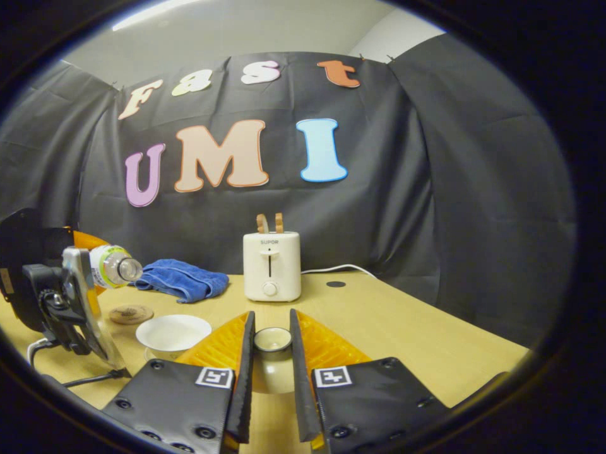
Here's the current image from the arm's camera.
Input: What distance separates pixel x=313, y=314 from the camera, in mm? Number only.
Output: 371
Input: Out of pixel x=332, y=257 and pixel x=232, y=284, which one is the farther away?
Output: pixel x=332, y=257
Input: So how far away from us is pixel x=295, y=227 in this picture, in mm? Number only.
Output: 750
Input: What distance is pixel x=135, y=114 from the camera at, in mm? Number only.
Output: 680
